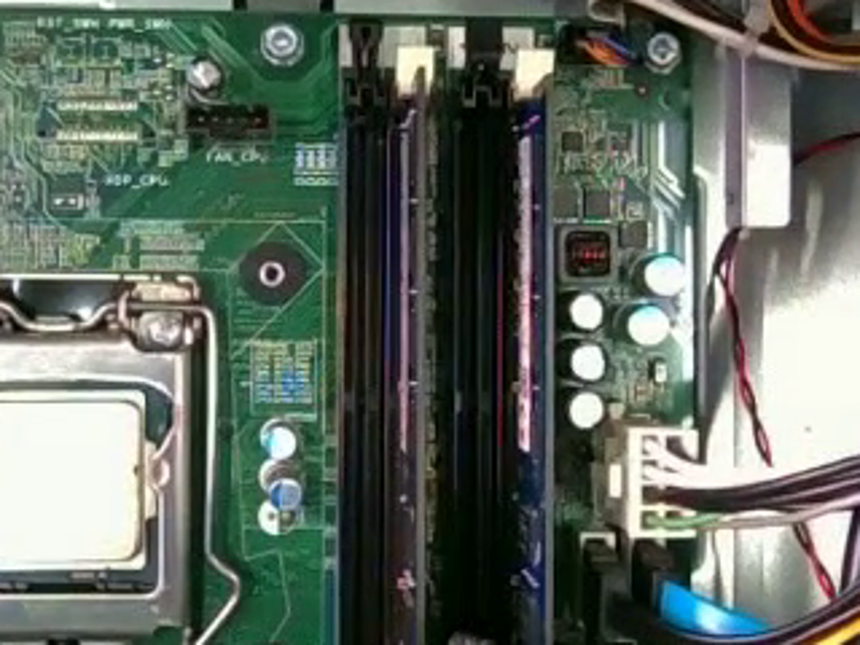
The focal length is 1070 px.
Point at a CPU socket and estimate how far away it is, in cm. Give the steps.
Position in the image: (73, 447)
Opposite edges: (73, 278), (73, 640)
Apparent span = 640 − 278 = 362 px
Physical span ≈ 6.6 cm
Depth = focal length × physical span ÷ apparent span = 1070 × 6.6 ÷ 362 = 19.5 cm
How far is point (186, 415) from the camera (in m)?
0.195
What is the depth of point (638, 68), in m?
0.204
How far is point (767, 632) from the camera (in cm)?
16.0
